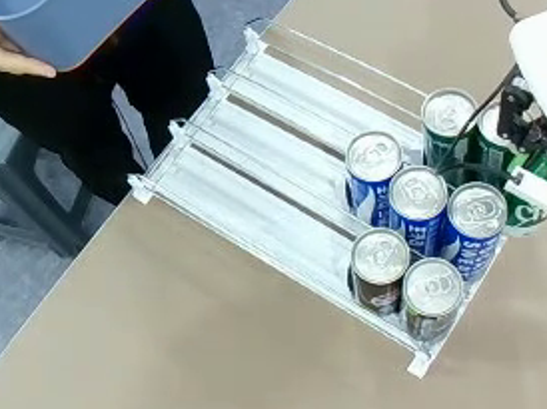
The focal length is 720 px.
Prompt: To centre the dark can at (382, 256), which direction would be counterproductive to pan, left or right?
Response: left

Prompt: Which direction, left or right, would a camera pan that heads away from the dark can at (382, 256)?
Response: left

